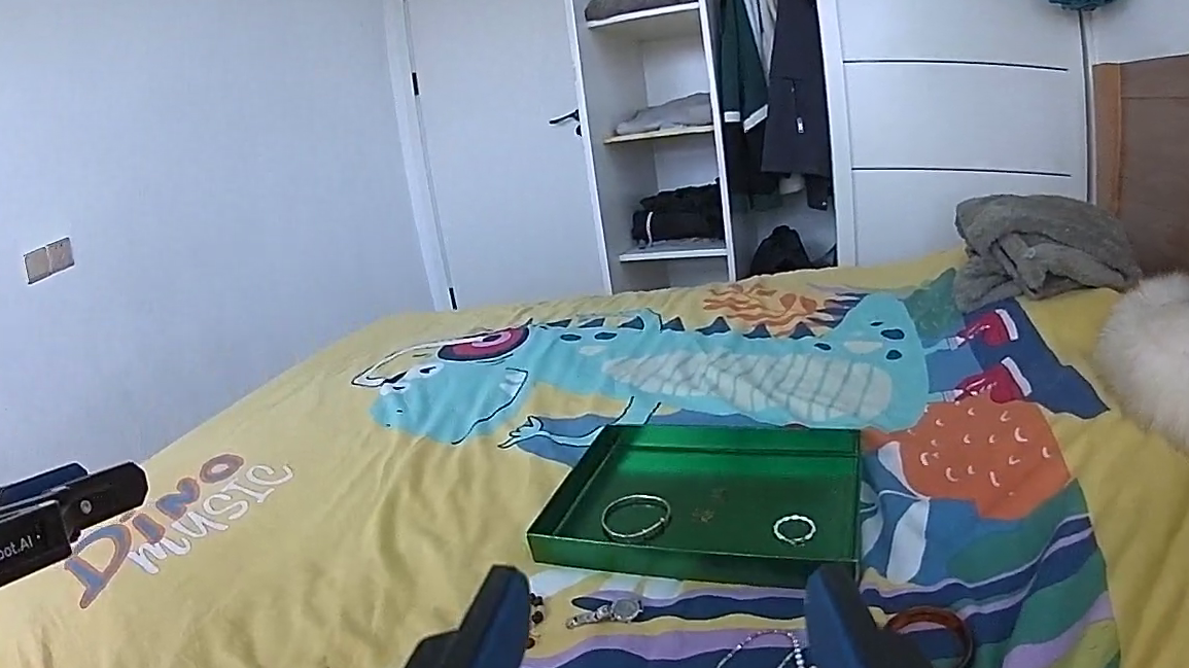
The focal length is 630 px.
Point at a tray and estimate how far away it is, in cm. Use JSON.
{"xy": [688, 556], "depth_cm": 52.9}
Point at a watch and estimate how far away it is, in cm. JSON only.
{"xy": [604, 611], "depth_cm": 51.0}
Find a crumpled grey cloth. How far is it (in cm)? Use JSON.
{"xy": [1037, 246], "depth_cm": 80.8}
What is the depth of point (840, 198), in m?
1.618
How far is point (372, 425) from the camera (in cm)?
92.1
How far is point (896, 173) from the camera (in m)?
1.543
